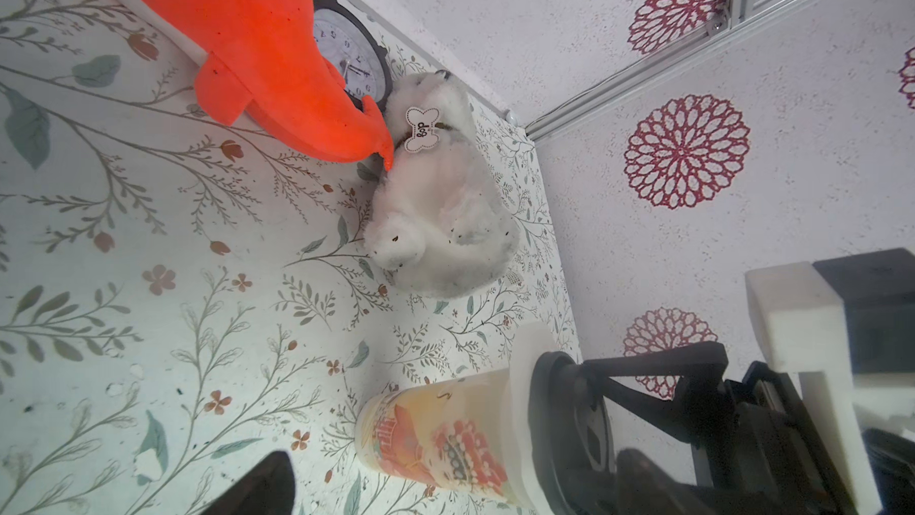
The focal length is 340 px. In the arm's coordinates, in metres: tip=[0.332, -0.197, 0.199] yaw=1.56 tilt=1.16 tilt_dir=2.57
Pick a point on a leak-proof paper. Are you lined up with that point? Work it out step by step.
Leak-proof paper: at (526, 351)
Where the gripper would land if it went straight down: (218, 451)
Gap right in the image ≈ 0.102 m
Gap up in the image ≈ 0.051 m
Image right, in the arm's axes = (cos(yaw), sin(yaw)) = (cos(1.56), sin(1.56)) = (0.011, 1.000)
Image up, in the arm's axes = (-sin(yaw), cos(yaw)) = (-1.000, 0.011)
Move = gap right × image right + gap up × image up = 0.102 × (0.011, 1.000) + 0.051 × (-1.000, 0.011) = (-0.050, 0.103) m
New position = tip + move = (0.332, -0.197) + (-0.050, 0.103) = (0.282, -0.094) m
Length of the move = √((-0.050)² + 0.103²) = 0.114 m
Lined up (within 0.02 m)? 0.114 ≥ 0.02, so no
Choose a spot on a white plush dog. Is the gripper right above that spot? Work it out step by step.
White plush dog: at (443, 218)
Where the gripper would land if it went straight down: (218, 451)
Gap right in the image ≈ 0.088 m
Gap up in the image ≈ 0.159 m
Image right, in the arm's axes = (cos(yaw), sin(yaw)) = (cos(1.56), sin(1.56)) = (0.011, 1.000)
Image up, in the arm's axes = (-sin(yaw), cos(yaw)) = (-1.000, 0.011)
Move = gap right × image right + gap up × image up = 0.088 × (0.011, 1.000) + 0.159 × (-1.000, 0.011) = (-0.158, 0.090) m
New position = tip + move = (0.332, -0.197) + (-0.158, 0.090) = (0.174, -0.107) m
Length of the move = √((-0.158)² + 0.090²) = 0.182 m
Lined up (within 0.02 m)? 0.182 ≥ 0.02, so no
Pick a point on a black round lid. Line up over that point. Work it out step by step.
Black round lid: at (559, 429)
Where the gripper would land if it went straight down: (218, 451)
Gap right in the image ≈ 0.107 m
Gap up in the image ≈ 0.010 m
Image right, in the arm's axes = (cos(yaw), sin(yaw)) = (cos(1.56), sin(1.56)) = (0.011, 1.000)
Image up, in the arm's axes = (-sin(yaw), cos(yaw)) = (-1.000, 0.011)
Move = gap right × image right + gap up × image up = 0.107 × (0.011, 1.000) + 0.010 × (-1.000, 0.011) = (-0.009, 0.107) m
New position = tip + move = (0.332, -0.197) + (-0.009, 0.107) = (0.323, -0.090) m
Length of the move = √((-0.009)² + 0.107²) = 0.107 m
Lined up before moving (within 0.02 m)? 0.107 ≥ 0.02, so no
